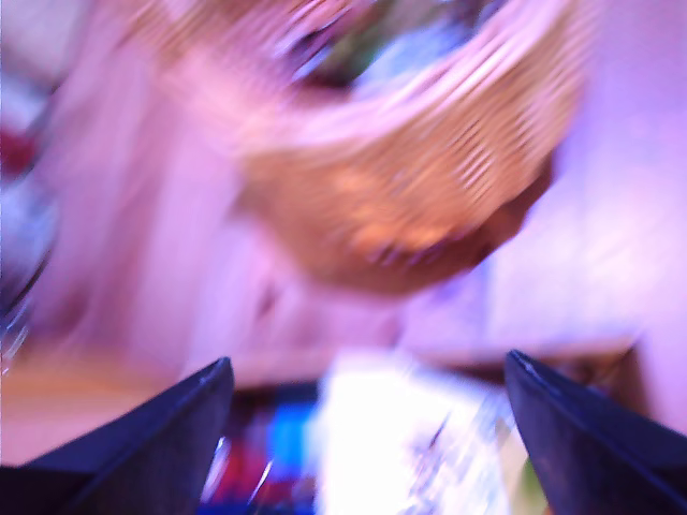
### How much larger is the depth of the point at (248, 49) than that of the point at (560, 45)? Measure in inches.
4.6 inches

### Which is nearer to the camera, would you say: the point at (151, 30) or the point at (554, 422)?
the point at (554, 422)

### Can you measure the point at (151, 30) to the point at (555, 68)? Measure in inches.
6.3 inches

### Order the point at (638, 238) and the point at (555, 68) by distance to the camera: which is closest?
the point at (555, 68)

